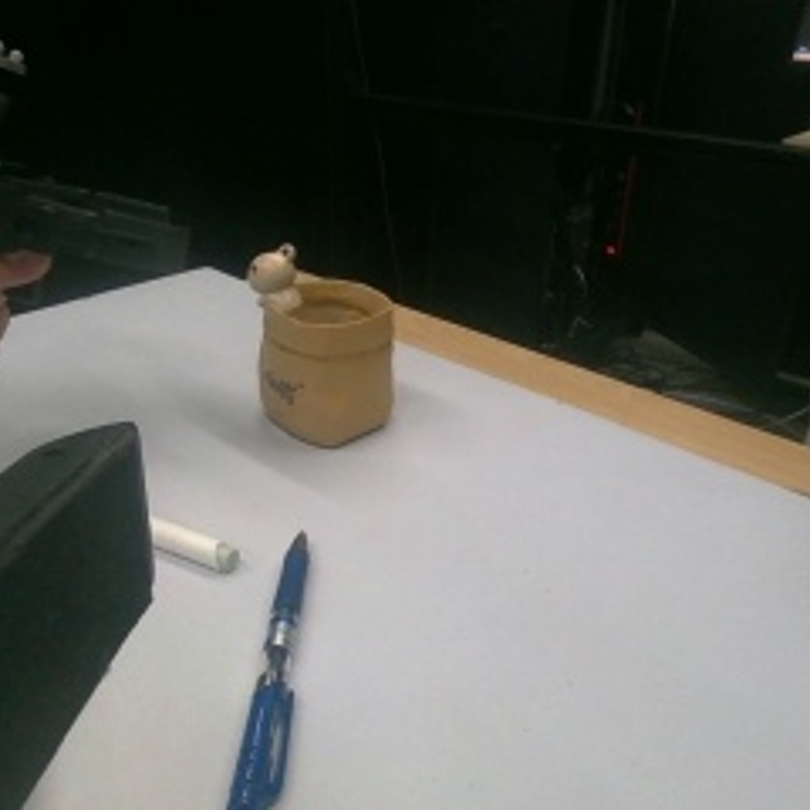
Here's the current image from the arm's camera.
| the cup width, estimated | 7 cm. |
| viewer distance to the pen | 27 cm. |
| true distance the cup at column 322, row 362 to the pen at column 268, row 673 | 18 cm. |
